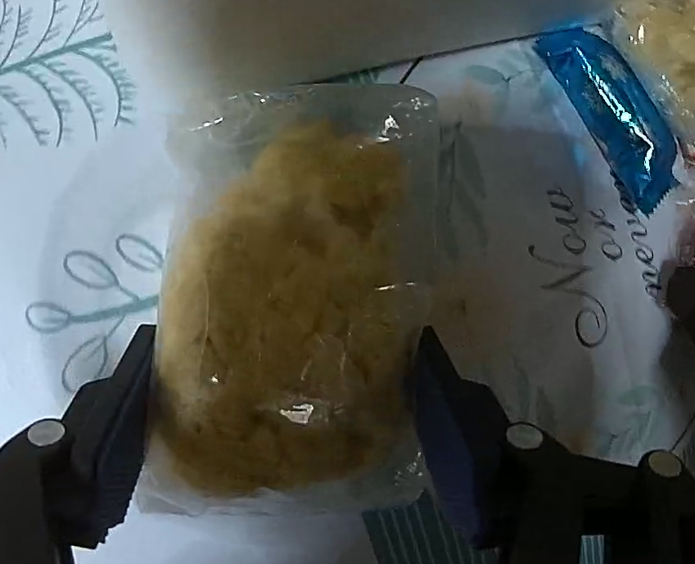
### How far is the spot at pixel (587,118) from the spot at pixel (547,54)?
A: 56 mm
B: 28 mm
B

### Distance, the spot at pixel (34,430) to the spot at pixel (253,237)?
A: 55 mm
B: 39 mm
A

### Along the viewing direction, how far away is the spot at pixel (547,54)?
A: 164 mm
B: 350 mm
A

### depth from camera for the spot at pixel (587,118)
A: 38 mm
B: 352 mm
C: 80 mm
D: 168 mm
D

### depth from camera for the spot at pixel (253,237)
A: 46 mm
B: 97 mm
B

